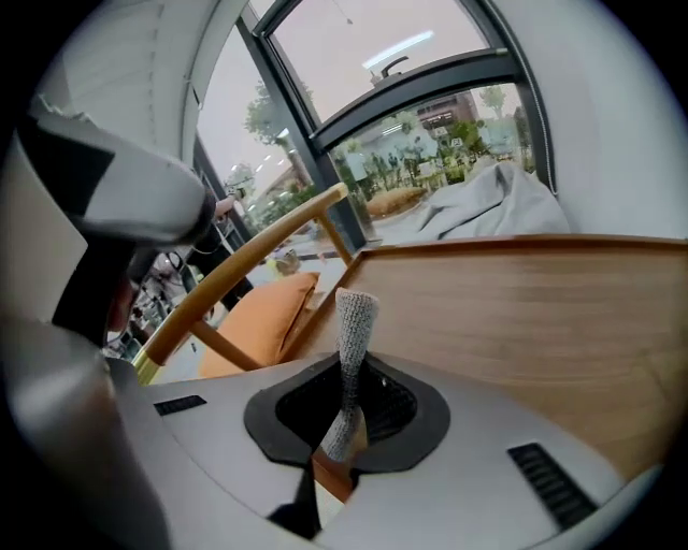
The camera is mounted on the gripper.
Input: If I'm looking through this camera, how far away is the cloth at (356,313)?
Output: About 9.0 cm.
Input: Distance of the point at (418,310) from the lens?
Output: About 16.7 cm.
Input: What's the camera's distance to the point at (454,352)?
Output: About 11.7 cm.
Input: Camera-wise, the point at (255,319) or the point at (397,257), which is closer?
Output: The point at (397,257).
